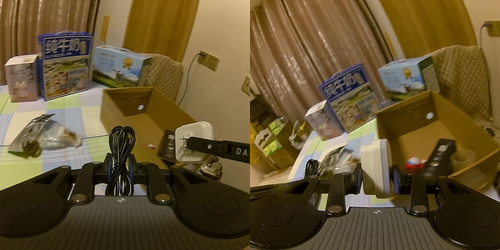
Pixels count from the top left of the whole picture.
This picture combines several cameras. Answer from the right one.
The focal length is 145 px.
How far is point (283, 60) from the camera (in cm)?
137.5
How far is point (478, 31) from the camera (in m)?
0.53
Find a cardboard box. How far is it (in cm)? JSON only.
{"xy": [445, 123], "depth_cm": 46.5}
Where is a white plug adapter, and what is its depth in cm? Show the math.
Position in the image: (376, 165)
Endpoints: (374, 140), (379, 198)
Size in the image = √((379 - 374)² + (198 - 140)²) = 58 px
Actual size ≈ 5.5 cm
Distance from the camera = focal length × actual size / size in the image = 145 × 5.5 / 58 = 13.8 cm
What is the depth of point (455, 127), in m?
0.38
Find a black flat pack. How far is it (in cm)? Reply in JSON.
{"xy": [439, 160], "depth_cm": 28.8}
